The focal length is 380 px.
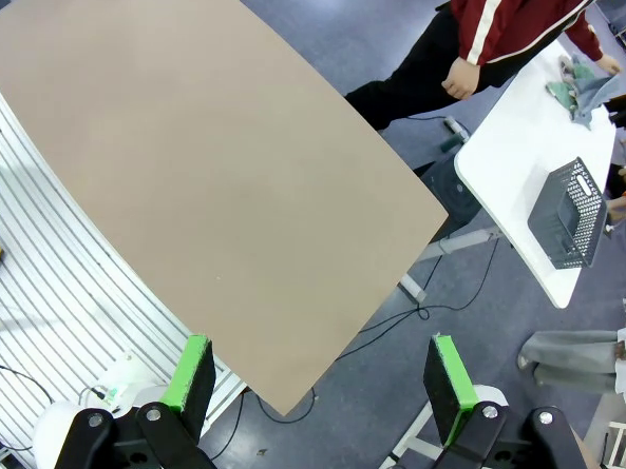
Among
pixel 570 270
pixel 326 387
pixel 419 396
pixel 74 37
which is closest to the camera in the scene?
pixel 74 37

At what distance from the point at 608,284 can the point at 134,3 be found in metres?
3.619

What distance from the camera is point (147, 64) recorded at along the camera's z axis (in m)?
0.722

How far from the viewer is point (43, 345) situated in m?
0.657

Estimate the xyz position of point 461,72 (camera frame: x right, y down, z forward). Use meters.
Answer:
(0.414, -0.453, 0.942)

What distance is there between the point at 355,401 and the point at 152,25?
1.631 m

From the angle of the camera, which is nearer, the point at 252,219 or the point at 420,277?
the point at 252,219

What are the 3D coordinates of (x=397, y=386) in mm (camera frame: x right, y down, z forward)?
(408, 729, 1707)

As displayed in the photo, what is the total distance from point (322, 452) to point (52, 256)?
4.551 feet

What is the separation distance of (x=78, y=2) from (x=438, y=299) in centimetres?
194.2

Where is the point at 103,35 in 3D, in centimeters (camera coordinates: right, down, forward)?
(-47.9, -46.3, 70.1)

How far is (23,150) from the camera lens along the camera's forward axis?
2.349 feet

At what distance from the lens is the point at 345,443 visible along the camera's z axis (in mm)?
1565

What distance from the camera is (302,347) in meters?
0.707

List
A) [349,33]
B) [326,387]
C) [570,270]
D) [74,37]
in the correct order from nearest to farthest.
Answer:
1. [74,37]
2. [570,270]
3. [326,387]
4. [349,33]

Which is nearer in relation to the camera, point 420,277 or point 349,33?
point 420,277

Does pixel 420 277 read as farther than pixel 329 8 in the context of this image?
No

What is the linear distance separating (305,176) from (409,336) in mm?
1269

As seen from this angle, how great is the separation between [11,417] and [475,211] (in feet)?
5.726

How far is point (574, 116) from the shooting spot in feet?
4.101

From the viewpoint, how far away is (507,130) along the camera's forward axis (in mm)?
1064

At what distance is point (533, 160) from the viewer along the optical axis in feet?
3.550

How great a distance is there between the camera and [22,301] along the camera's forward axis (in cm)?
65.8
